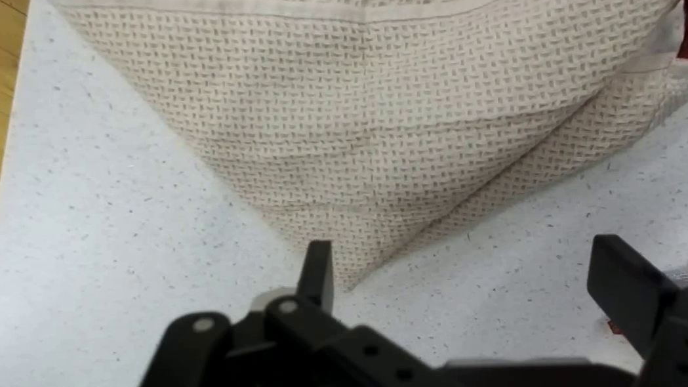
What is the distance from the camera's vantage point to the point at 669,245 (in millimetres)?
254

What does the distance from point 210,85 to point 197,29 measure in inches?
1.04

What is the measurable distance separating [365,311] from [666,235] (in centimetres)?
18.1

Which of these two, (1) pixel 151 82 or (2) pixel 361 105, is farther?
(1) pixel 151 82

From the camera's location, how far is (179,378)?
9.0cm

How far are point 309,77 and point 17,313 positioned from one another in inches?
11.96

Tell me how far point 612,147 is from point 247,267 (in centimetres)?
22.1

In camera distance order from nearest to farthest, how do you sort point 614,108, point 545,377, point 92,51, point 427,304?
point 545,377 < point 614,108 < point 92,51 < point 427,304

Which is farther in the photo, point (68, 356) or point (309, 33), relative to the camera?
point (68, 356)

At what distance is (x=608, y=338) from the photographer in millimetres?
288

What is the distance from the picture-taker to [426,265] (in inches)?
11.31

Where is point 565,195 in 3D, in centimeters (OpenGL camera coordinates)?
(12.0, -0.1, -25.2)

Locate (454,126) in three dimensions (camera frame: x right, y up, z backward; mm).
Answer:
(49, 30, -212)

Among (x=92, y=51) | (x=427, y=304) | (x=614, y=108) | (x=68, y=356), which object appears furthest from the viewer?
(x=68, y=356)

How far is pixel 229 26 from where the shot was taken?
23.5 cm

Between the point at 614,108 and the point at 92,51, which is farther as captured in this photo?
the point at 92,51

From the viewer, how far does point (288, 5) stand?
232mm

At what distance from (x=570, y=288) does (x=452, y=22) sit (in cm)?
16.9

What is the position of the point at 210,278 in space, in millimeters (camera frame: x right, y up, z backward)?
(-88, -57, -323)

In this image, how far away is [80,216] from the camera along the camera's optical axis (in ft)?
1.050

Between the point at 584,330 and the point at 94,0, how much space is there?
32.4 cm

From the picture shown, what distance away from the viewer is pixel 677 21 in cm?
20.1

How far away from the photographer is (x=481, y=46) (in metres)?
0.207
